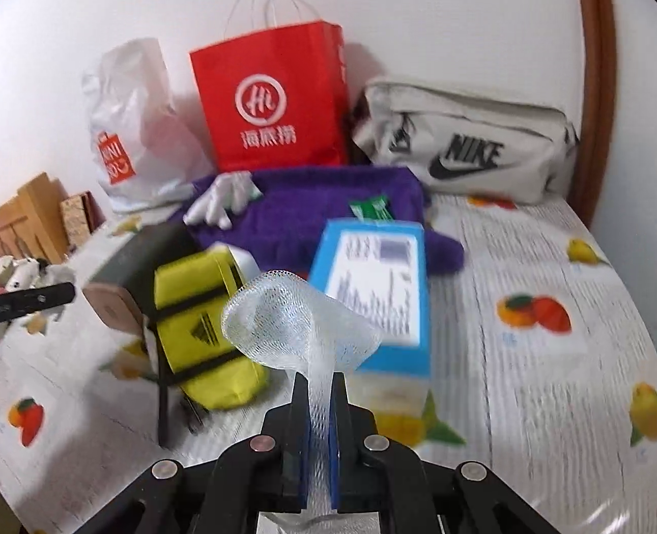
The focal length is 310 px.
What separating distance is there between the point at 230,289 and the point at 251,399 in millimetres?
85

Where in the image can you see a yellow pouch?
(200, 332)

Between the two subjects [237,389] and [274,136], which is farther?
[274,136]

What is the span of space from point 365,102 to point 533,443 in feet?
1.65

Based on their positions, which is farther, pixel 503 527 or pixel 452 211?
pixel 452 211

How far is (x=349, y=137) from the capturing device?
50.8 centimetres

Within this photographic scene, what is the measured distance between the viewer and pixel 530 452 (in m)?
0.15

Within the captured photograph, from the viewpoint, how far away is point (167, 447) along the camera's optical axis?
183 millimetres

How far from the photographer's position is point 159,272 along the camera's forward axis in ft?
0.65

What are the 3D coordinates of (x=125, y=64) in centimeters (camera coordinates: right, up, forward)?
(-32.4, 34.6, 35.4)

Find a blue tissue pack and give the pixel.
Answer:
(378,281)

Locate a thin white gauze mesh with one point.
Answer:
(297, 322)

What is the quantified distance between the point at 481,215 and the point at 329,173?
238 mm

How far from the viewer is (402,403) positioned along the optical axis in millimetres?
185

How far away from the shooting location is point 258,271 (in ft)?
0.83

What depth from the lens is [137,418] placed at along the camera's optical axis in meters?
0.20

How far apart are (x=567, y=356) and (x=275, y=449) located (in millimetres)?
268

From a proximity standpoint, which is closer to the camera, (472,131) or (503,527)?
(503,527)

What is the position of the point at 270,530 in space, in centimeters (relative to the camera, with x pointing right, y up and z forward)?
(-3.4, -15.7, 13.7)

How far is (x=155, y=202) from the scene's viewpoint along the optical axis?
0.52 meters
